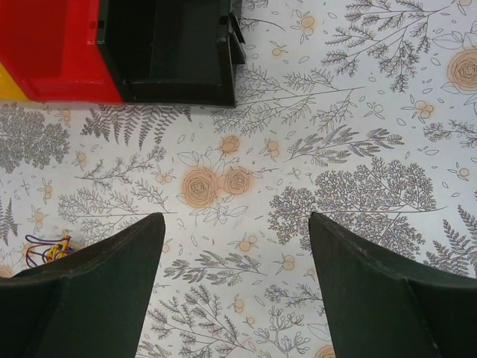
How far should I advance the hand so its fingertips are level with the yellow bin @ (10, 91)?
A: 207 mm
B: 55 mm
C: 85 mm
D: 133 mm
A: 207 mm

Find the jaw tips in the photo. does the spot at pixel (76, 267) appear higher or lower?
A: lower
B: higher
A: lower

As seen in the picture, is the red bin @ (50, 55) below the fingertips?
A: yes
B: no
B: no

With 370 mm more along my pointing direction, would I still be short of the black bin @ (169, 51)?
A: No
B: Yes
A: No

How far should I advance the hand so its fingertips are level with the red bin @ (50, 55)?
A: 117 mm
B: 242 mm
B: 242 mm

